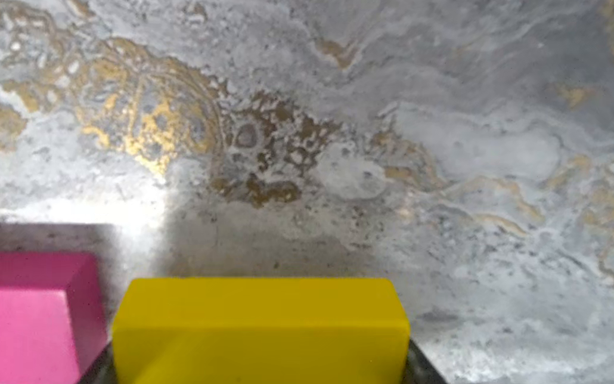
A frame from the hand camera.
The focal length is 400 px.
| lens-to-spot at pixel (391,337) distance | 9 cm |
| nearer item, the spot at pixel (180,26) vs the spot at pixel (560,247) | The spot at pixel (180,26) |
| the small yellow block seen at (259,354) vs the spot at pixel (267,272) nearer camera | The small yellow block seen at (259,354) |
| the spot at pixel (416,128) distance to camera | 10 cm |
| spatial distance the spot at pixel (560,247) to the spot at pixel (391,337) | 5 cm |
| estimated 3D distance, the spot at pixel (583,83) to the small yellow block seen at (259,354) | 9 cm |
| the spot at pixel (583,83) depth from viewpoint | 9 cm |
